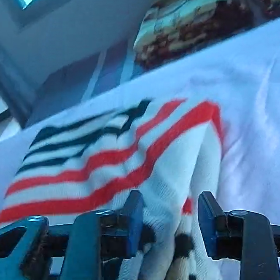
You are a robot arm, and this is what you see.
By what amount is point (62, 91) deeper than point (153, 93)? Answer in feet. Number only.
3.9
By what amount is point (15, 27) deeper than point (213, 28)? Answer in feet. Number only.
2.3
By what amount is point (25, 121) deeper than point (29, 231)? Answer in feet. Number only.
6.1
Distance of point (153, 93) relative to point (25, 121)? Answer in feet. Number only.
5.7
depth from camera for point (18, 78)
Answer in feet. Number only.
6.2
